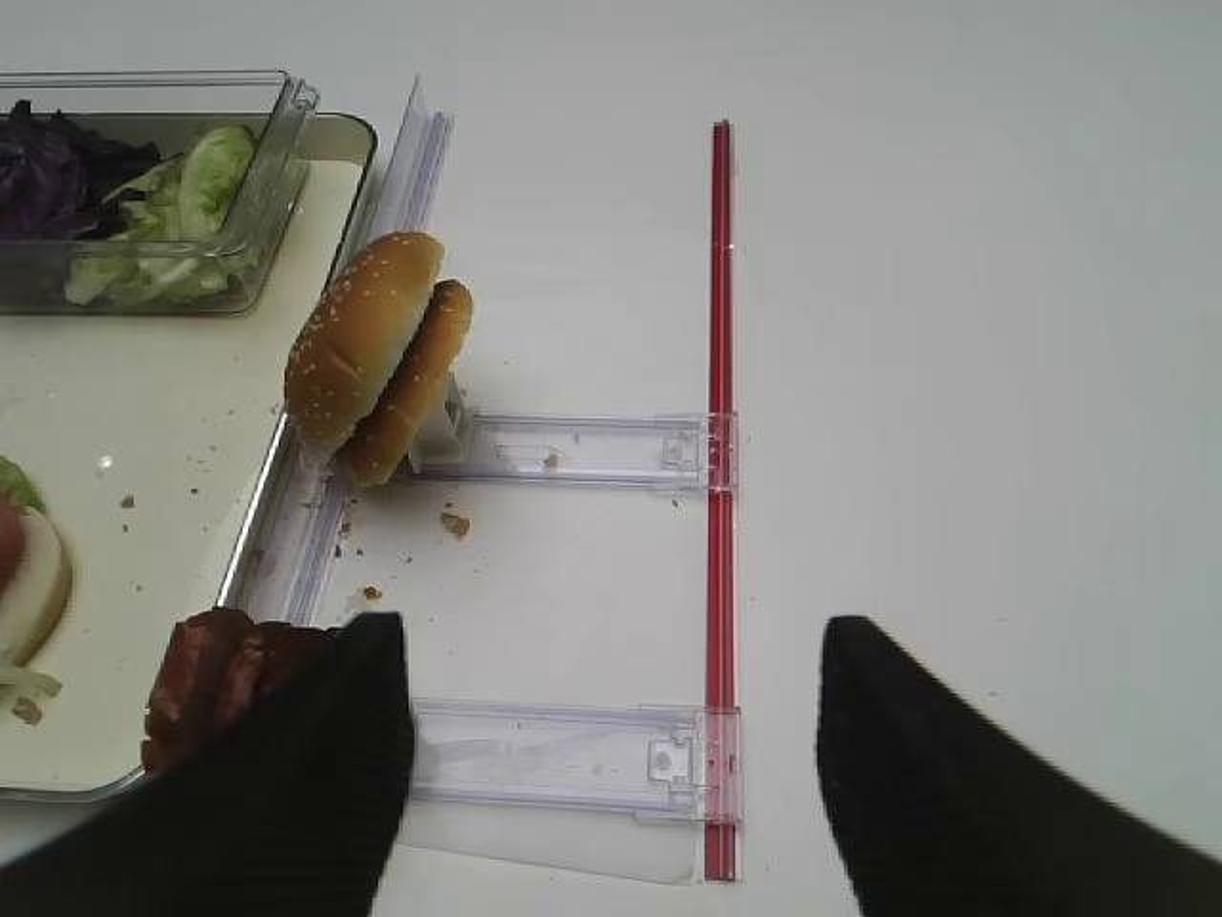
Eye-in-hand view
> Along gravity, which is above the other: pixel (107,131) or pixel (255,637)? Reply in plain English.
Pixel (255,637) is higher.
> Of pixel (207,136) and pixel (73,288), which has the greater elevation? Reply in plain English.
It's pixel (207,136).
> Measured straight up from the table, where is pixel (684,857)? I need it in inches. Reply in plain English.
It's 0.0 inches up.
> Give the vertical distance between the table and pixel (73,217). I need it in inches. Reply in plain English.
Its height is 1.4 inches.
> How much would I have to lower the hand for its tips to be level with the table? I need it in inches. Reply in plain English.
The tips are 8.4 inches up.
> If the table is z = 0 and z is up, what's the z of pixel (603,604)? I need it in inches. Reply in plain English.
It's 0.0 inches up.
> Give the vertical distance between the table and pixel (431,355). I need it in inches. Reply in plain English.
Its height is 2.8 inches.
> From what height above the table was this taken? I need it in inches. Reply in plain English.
The camera is at 13.0 inches.
